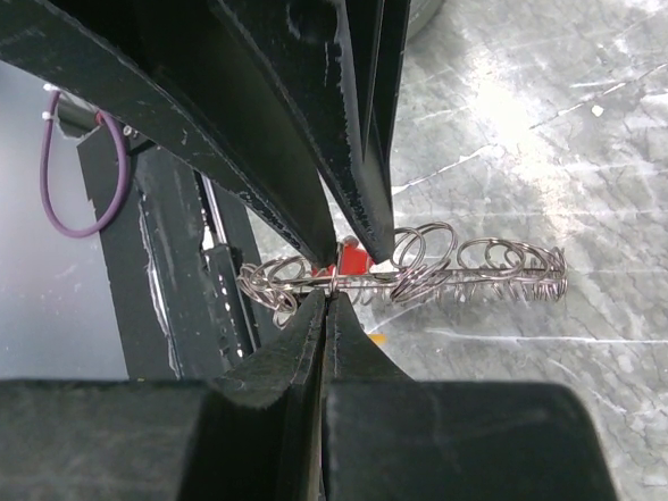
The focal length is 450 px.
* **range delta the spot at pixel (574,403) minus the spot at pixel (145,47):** -2.0 inches
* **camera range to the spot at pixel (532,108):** 11.2 inches
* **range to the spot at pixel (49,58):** 3.0 inches
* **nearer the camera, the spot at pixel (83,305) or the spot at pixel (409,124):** the spot at pixel (409,124)
